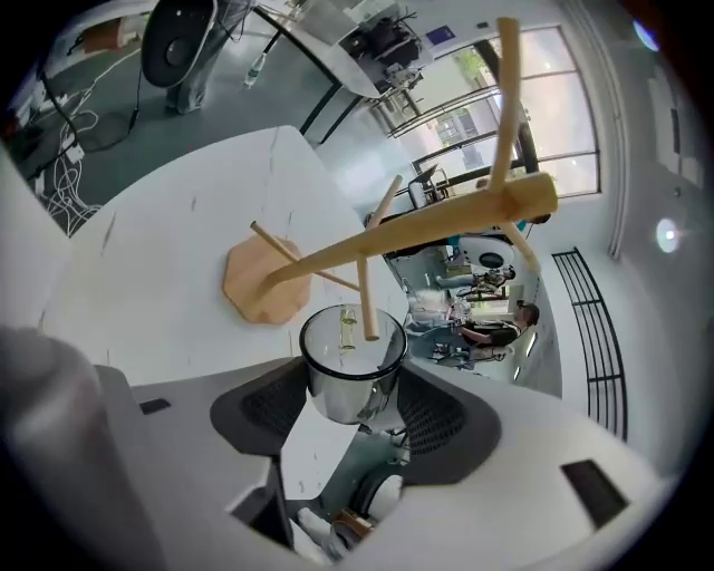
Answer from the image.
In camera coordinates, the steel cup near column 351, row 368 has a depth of 74 millimetres.
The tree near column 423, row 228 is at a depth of 97 millimetres.
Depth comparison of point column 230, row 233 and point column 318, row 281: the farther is point column 318, row 281.
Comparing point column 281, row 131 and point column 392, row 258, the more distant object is point column 392, row 258.
